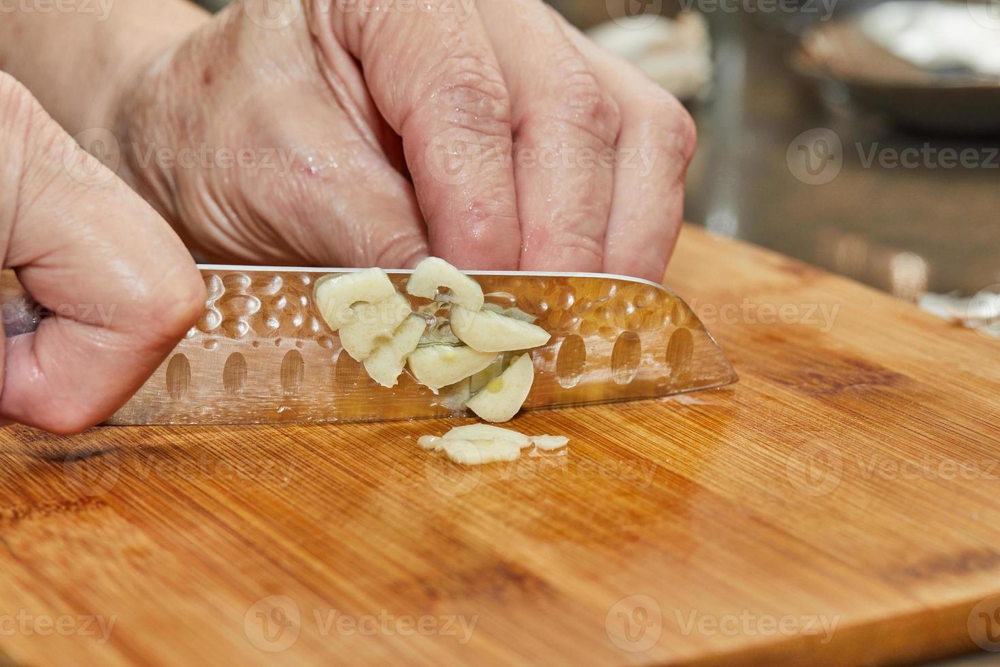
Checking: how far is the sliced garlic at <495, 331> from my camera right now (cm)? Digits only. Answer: 33.6
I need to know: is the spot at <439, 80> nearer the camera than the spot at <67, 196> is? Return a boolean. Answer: false
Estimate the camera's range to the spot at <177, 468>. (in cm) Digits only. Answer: 31.8
